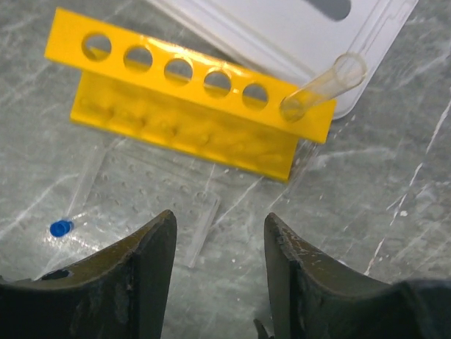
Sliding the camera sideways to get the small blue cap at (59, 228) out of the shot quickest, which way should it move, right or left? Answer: Right
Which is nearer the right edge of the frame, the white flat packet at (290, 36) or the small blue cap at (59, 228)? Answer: The white flat packet
